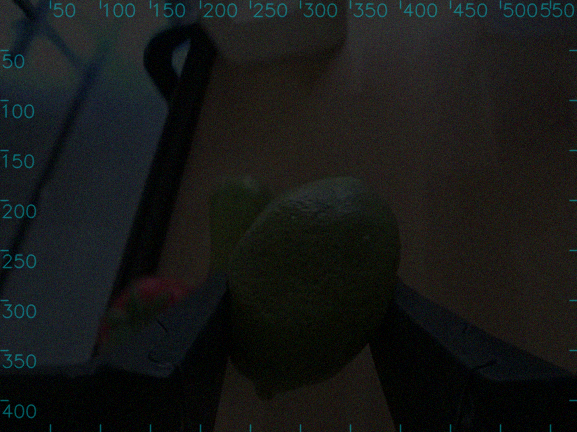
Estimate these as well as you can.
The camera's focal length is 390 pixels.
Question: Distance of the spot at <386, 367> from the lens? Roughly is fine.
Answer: 9 cm.

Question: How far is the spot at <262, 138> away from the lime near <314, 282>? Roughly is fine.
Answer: 26 cm.

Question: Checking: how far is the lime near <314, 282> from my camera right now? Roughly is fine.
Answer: 8 cm.

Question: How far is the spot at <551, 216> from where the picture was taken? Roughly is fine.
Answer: 24 cm.

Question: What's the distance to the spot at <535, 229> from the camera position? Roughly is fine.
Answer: 24 cm.

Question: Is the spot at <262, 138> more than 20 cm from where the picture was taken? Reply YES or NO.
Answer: YES.

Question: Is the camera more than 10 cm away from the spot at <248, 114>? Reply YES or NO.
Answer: YES.

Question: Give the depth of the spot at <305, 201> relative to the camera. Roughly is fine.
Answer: 9 cm.

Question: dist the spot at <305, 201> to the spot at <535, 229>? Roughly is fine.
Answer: 21 cm.

